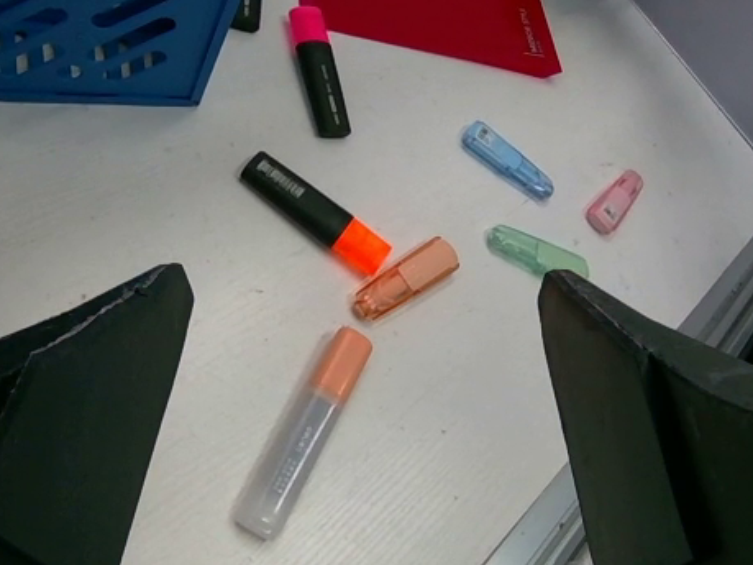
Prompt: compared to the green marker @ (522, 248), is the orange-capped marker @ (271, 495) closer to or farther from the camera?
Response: Closer.

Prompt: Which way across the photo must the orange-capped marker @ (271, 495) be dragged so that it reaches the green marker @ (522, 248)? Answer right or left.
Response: Right.

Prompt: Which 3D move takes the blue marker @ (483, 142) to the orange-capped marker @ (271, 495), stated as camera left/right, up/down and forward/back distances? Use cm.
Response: Left 13.4 cm, then down 19.6 cm, then back 18.0 cm.

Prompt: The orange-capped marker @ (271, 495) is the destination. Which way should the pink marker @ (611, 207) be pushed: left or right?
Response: Left.

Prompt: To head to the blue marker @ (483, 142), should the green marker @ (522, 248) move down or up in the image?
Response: Up.

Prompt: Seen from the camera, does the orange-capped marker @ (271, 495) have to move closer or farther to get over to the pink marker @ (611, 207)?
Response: Farther.

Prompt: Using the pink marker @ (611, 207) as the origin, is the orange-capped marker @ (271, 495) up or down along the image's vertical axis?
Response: Down.

